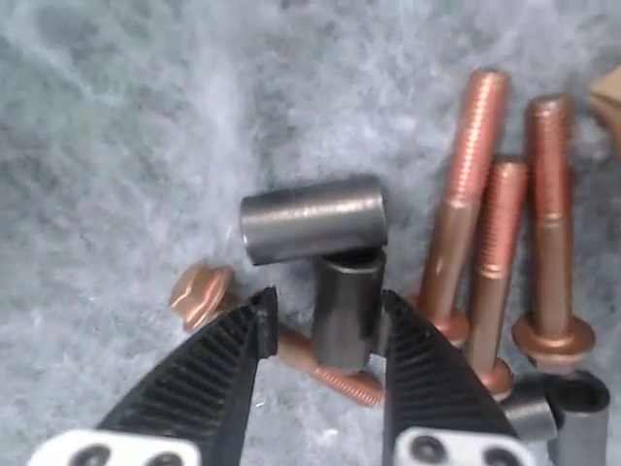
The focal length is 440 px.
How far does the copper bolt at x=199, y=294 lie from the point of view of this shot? 0.142 m
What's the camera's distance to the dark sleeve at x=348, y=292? 0.133 m
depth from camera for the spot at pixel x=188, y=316 0.143 m
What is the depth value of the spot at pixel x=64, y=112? 0.129 m
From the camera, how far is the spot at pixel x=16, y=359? 0.170 m
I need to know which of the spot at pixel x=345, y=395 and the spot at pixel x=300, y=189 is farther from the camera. the spot at pixel x=345, y=395
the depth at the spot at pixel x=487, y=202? 0.132 m
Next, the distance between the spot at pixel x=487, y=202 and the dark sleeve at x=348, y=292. 0.050 m
